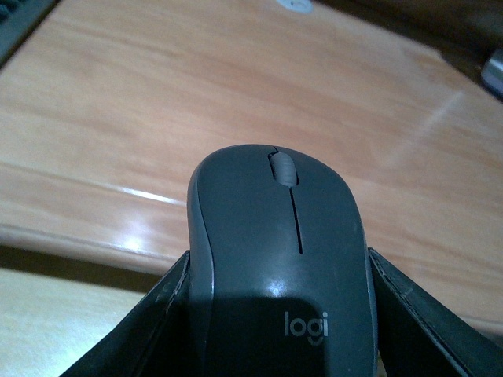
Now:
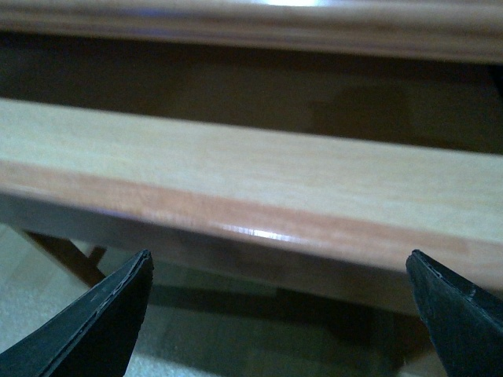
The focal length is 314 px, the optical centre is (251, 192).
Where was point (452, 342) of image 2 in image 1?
on the gripper
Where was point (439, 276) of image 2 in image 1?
on the gripper
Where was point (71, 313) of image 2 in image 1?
on the gripper
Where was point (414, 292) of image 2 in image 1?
on the gripper
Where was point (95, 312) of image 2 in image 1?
on the gripper
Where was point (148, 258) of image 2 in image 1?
on the gripper
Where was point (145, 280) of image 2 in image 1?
on the gripper
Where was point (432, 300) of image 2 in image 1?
on the gripper
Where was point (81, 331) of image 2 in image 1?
on the gripper
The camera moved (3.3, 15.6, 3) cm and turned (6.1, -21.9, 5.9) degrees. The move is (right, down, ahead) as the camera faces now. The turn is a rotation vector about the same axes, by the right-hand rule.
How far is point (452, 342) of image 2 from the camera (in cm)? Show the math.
Match in image 1: it moves with the camera, so can't triangulate
Depth by eye: about 8.2 cm
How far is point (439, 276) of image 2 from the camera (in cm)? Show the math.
Match in image 1: it moves with the camera, so can't triangulate
Depth by eye: about 8.6 cm
